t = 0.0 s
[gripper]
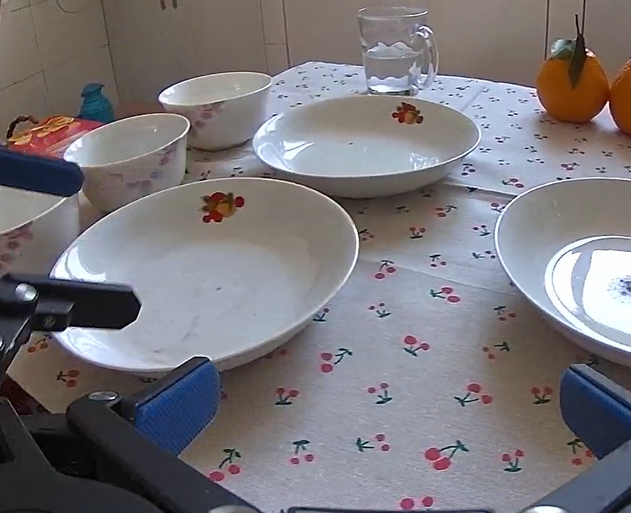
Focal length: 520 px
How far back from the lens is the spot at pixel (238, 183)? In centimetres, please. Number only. 36.3
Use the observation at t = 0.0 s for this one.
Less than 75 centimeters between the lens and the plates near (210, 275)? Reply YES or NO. YES
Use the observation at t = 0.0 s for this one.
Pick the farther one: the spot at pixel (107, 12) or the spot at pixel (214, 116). spot at pixel (107, 12)
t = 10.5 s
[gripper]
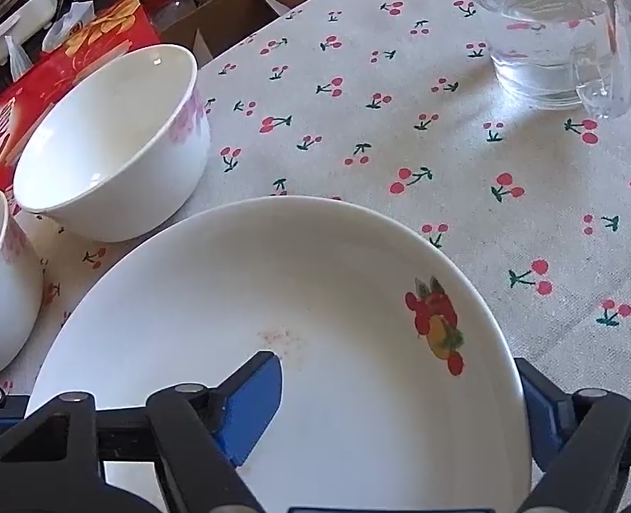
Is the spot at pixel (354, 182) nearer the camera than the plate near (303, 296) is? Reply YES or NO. NO
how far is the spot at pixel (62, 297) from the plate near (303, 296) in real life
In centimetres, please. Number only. 16.1
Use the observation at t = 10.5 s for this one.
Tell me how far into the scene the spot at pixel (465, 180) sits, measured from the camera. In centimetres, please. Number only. 20.7
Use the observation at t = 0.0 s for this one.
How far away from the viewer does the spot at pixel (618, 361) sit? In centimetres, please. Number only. 20.9
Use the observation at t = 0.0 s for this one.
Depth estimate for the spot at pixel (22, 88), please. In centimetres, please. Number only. 161.2
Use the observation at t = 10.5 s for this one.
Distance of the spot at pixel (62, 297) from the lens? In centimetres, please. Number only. 26.4
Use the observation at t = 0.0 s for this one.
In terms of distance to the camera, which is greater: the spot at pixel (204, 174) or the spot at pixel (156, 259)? spot at pixel (204, 174)
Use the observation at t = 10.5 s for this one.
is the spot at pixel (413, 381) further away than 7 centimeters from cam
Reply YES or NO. YES
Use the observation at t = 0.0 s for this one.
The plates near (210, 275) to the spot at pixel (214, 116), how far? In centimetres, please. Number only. 19.1
